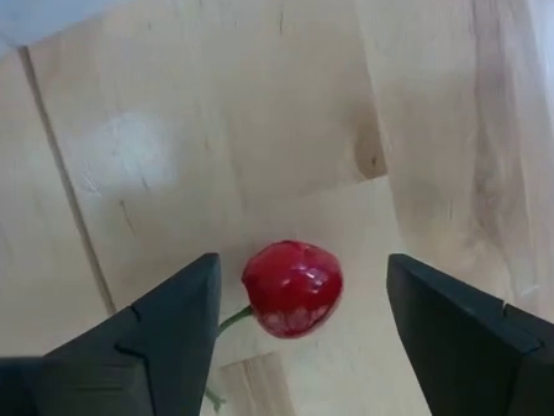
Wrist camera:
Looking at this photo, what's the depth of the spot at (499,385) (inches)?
2.6 inches from the camera.
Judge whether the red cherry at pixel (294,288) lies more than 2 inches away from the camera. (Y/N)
Y
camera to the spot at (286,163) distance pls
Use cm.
Around 11.3 centimeters.
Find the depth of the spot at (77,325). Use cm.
Looks like 11.0 centimeters.
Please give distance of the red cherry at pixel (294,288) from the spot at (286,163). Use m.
Approximately 0.034 meters.
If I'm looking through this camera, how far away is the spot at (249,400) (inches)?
The spot at (249,400) sits about 4.8 inches away.
